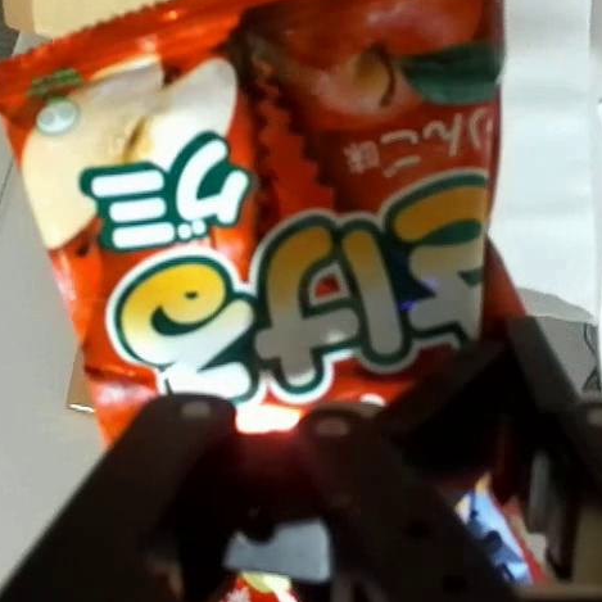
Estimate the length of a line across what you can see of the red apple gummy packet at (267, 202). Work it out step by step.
Actual span: about 7.3 cm
Opposite edges: (52, 262), (498, 138)
Span in pixels = sqrt((498 - 52)^2 + (262 - 138)^2) = 463 px
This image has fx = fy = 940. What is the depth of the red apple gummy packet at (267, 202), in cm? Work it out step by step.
Distance = focal length * actual span / span in pixels = 940 * 7.3 / 463 = 14.8 cm
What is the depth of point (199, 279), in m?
0.149
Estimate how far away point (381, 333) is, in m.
0.156
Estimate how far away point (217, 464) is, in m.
0.116
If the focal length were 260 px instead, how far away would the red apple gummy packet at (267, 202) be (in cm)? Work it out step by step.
Distance = focal length * actual span / span in pixels = 260 * 7.3 / 463 = 4.1 cm
